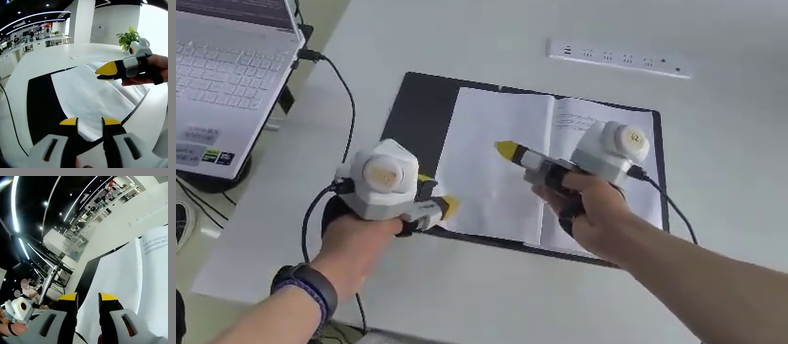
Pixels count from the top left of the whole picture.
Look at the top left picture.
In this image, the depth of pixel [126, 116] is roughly 16.3 centimeters.
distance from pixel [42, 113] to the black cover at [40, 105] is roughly 2.9 centimeters
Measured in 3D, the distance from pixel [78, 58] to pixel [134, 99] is 39.2 centimeters.
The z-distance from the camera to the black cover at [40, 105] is 18.3 centimeters.
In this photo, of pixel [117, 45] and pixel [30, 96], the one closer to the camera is pixel [30, 96].
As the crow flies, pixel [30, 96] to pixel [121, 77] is 29.2 centimeters.
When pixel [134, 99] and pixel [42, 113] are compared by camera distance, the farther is pixel [134, 99].
